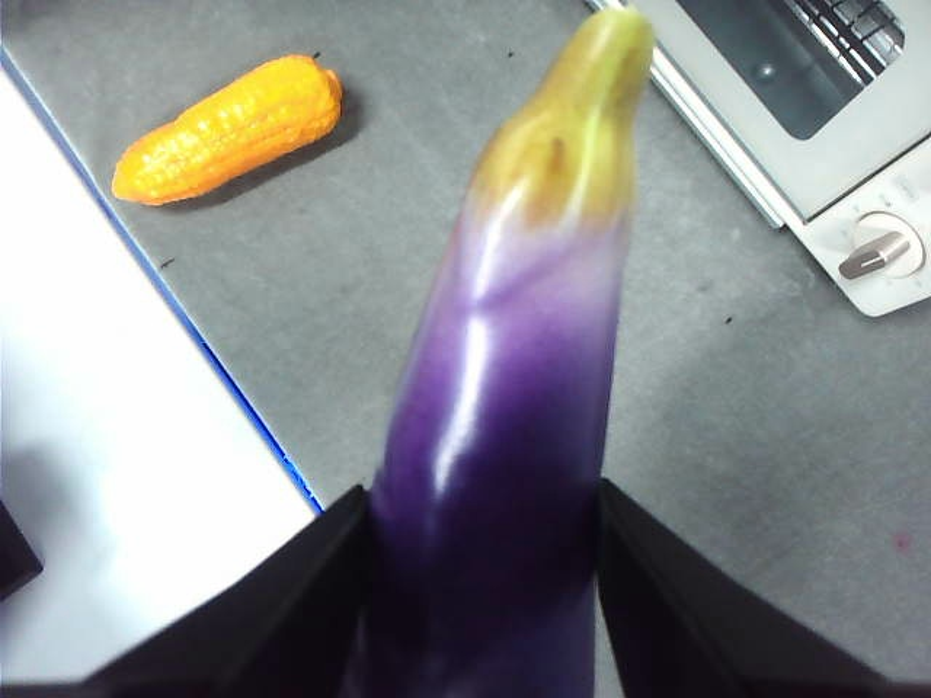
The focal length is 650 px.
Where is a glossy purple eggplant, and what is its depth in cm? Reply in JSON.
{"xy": [509, 365], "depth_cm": 9.8}
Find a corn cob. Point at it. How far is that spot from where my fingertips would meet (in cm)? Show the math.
Where the fingertips would meet: at (482, 504), depth ~ 12.3 cm
Corn cob: at (234, 130), depth ~ 35.9 cm
Ahead = object depth - fingertip depth = 35.9 - 12.3 = 23.6 cm
Right of the fingertips ~ -13.3 cm
Down from the fingertips ~ -14.8 cm
Total distance = sqrt(ahead**2 + right**2 + down**2) = sqrt(23.6**2 + (-13.3)**2 + (-14.8)**2) = 30.9 cm
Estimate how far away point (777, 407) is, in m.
0.388
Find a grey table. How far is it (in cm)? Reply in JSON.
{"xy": [728, 365], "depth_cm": 39.1}
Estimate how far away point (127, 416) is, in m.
0.361
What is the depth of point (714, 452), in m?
0.380
